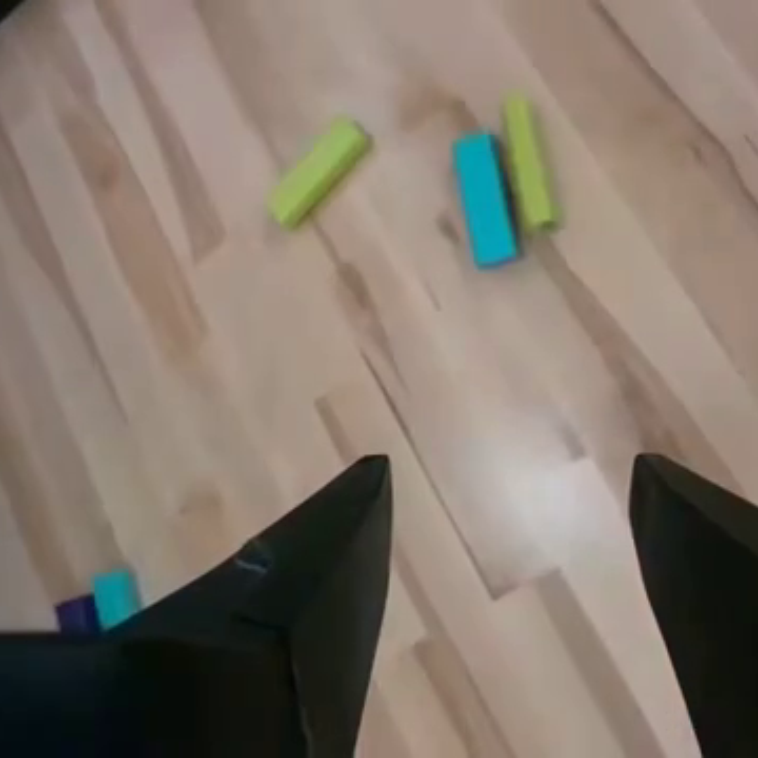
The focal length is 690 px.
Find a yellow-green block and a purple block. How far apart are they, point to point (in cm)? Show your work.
Yellow-green block: at (318, 171), depth ≈ 42.4 cm
Purple block: at (78, 607), depth ≈ 45.5 cm
Offset across the image ≈ 32.8 cm
Depth offset = 45.5 − 42.4 = 3.1 cm
Straight-line distance = √(offset across the image² + depth offset²) = √(32.8² + 3.1²) = 32.9 cm
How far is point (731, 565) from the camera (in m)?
0.076
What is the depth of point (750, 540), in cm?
7.6
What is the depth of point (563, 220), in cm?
38.6
